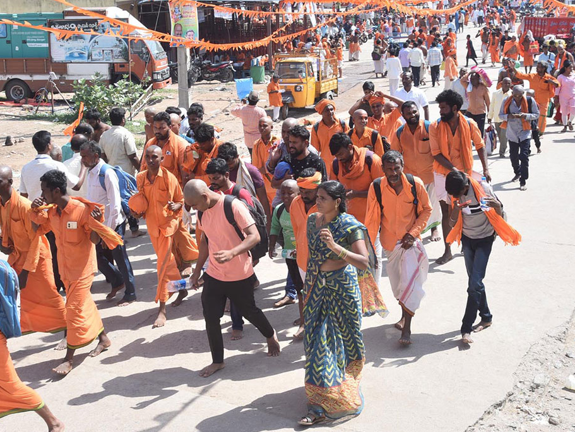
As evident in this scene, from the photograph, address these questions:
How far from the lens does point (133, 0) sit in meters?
28.7

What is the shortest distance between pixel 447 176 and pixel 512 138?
17.9 ft

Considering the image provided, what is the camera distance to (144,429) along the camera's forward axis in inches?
189

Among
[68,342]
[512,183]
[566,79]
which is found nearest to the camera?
[68,342]

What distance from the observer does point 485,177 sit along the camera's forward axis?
742 centimetres

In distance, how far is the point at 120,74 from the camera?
22.3 m

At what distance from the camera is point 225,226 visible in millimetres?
5332

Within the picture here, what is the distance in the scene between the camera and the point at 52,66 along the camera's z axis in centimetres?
2174

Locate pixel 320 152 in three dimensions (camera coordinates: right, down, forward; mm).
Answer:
(374, -725, 8251)

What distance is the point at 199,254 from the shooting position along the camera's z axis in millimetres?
5601

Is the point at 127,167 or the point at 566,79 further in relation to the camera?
the point at 566,79

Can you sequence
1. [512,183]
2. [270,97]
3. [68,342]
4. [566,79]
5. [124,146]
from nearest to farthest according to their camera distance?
1. [68,342]
2. [124,146]
3. [512,183]
4. [566,79]
5. [270,97]

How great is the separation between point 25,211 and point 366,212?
2814 millimetres

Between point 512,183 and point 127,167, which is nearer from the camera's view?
point 127,167

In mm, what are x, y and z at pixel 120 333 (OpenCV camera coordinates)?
(-1498, 1058, 6447)

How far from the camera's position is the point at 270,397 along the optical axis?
16.9 feet

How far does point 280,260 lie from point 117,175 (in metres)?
2.05

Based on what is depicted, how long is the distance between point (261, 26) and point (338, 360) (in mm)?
31112

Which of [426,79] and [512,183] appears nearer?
[512,183]

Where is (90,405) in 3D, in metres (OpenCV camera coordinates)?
(-1.42, 1.36, 5.16)

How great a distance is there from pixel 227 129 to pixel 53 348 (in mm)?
11475

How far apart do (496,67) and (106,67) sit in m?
15.4

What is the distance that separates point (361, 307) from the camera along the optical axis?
4.88 meters
